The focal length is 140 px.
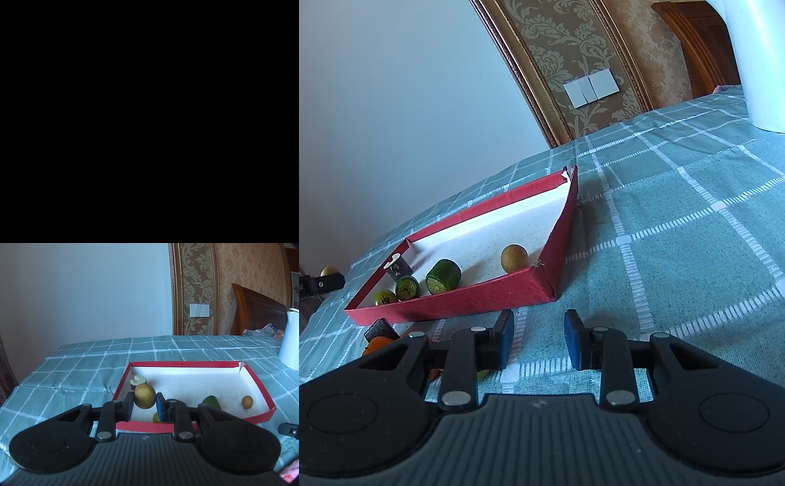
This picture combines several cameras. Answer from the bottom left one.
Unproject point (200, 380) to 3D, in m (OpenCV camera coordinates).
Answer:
(0.133, 0.047, 0.320)

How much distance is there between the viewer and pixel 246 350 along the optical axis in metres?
0.47

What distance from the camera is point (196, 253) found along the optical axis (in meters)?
0.68

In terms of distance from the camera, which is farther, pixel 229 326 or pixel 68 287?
pixel 229 326

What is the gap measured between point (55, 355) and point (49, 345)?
1.081 feet

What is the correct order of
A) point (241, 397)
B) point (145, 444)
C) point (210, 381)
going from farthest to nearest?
1. point (210, 381)
2. point (241, 397)
3. point (145, 444)

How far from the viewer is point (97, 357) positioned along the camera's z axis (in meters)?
0.48

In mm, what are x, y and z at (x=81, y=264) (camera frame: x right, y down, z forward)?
(-376, -570, 610)

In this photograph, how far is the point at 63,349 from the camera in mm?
597

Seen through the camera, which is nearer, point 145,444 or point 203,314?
point 145,444

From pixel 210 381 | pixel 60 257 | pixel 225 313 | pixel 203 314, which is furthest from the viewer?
pixel 225 313

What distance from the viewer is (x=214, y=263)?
2.395 ft

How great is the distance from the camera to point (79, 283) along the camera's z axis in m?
0.66

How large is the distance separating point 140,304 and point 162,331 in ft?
0.75

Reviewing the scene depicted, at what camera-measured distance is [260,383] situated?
0.23 m

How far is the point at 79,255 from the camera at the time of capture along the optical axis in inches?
22.75

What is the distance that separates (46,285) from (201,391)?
37.46 inches

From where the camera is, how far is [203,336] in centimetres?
62.9

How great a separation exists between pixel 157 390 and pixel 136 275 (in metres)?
0.71

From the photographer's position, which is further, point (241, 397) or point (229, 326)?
point (229, 326)

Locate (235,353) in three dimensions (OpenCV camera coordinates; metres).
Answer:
(0.345, -0.032, 0.453)

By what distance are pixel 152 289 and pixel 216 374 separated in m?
0.66

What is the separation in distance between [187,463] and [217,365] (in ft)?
1.13
